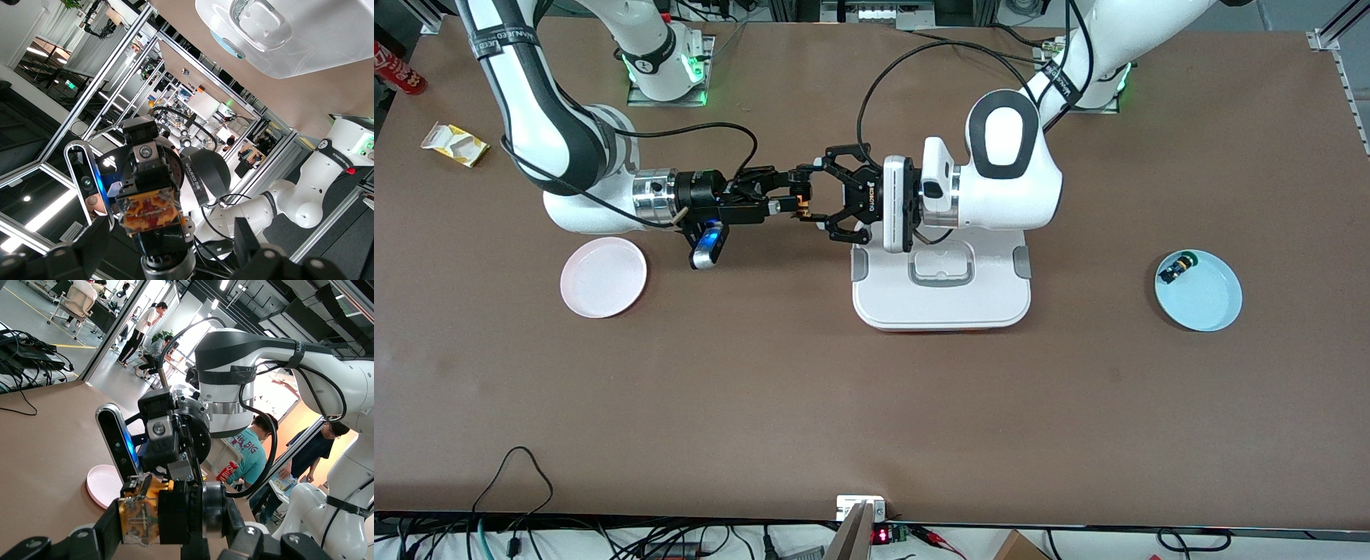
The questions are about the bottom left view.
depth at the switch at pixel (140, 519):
132 mm
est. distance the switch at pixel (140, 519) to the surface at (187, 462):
149 mm
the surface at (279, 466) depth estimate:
1497 mm
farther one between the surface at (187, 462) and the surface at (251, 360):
the surface at (251, 360)
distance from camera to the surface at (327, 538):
606 mm
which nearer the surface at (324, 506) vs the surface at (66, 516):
the surface at (66, 516)
